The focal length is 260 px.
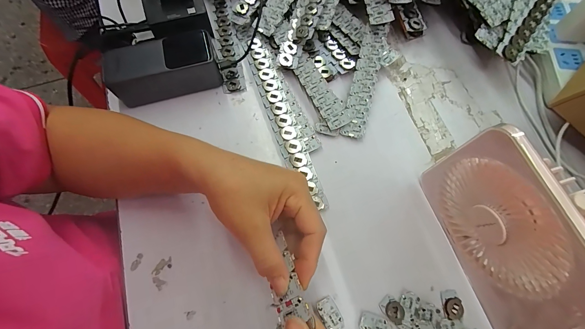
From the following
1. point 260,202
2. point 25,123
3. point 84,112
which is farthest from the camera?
point 84,112

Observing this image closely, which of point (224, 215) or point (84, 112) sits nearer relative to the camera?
point (224, 215)

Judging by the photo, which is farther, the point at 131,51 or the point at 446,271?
the point at 131,51

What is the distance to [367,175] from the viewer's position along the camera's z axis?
1.032ft

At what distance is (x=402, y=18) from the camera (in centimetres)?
36.6

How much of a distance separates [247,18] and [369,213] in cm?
31.0

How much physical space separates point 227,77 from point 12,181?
242mm

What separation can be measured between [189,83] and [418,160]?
0.300 metres

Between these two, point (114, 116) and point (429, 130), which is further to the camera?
point (429, 130)

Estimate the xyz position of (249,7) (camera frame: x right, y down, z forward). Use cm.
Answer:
(-6.0, -21.6, 36.6)

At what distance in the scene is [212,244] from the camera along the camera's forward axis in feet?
0.944

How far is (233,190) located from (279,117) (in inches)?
5.97

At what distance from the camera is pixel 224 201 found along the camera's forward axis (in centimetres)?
20.4

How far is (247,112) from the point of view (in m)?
0.346

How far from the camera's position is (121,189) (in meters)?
0.268

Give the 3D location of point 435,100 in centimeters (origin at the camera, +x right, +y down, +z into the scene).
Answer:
(18.9, -8.4, 34.9)

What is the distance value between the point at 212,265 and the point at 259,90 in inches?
8.66

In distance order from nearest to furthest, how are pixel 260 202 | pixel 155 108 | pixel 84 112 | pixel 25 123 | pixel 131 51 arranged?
1. pixel 260 202
2. pixel 25 123
3. pixel 84 112
4. pixel 131 51
5. pixel 155 108

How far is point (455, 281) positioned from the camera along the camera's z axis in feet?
0.898

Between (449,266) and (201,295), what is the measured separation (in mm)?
262

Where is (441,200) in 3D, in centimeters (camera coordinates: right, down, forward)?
(15.8, 3.8, 28.0)

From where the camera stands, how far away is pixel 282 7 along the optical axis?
368mm

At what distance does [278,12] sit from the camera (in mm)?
367
